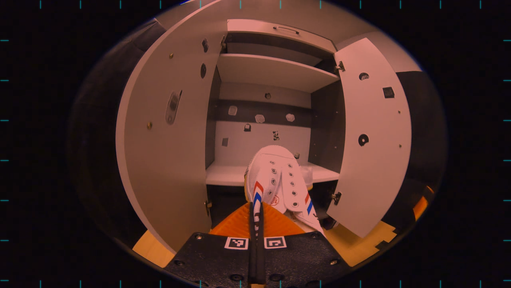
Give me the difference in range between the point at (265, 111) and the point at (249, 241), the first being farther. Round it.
23 inches
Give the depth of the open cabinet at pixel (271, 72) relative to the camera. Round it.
18 inches
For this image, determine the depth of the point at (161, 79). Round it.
3 inches
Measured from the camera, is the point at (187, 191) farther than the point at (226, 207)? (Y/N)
N
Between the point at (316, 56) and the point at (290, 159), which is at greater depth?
the point at (316, 56)
